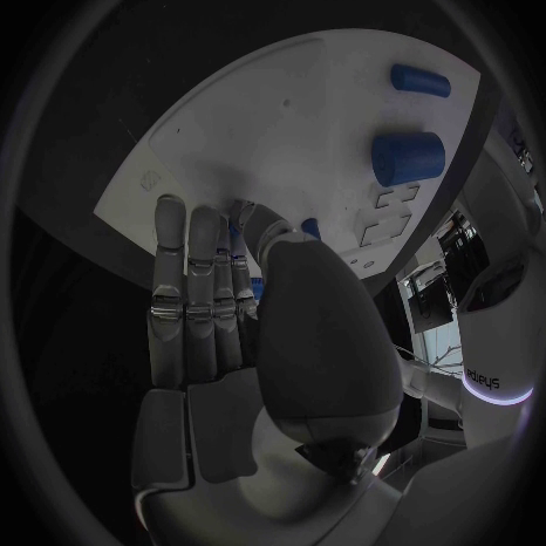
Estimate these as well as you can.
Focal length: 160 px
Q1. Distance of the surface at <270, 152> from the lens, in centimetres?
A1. 8.9cm.

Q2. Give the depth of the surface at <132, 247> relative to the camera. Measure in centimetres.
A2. Roughly 14.6cm from the viewpoint.

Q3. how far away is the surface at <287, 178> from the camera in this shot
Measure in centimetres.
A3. Its depth is about 10.7cm.

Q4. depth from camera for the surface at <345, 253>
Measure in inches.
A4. The surface at <345, 253> sits about 9.2in away.

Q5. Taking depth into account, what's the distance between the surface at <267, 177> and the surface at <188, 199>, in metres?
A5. It comes to 0.071m.

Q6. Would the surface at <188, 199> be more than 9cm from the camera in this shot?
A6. Yep.

